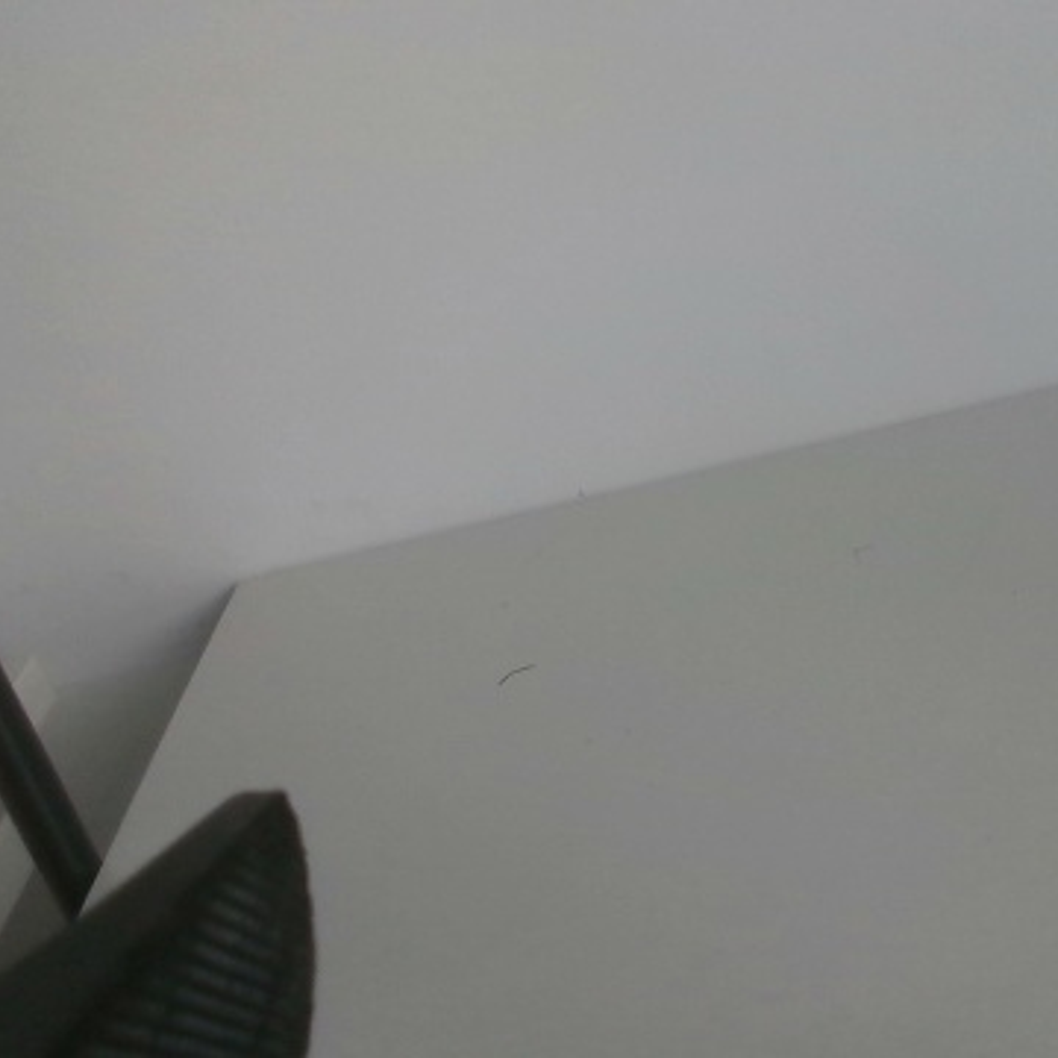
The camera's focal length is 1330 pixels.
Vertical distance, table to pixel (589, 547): 0 mm
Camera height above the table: 244 mm
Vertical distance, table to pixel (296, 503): 31 mm
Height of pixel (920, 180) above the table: 114 mm
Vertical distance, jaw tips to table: 168 mm
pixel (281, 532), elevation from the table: 18 mm
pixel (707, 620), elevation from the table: 0 mm
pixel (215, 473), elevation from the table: 55 mm
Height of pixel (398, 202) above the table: 157 mm
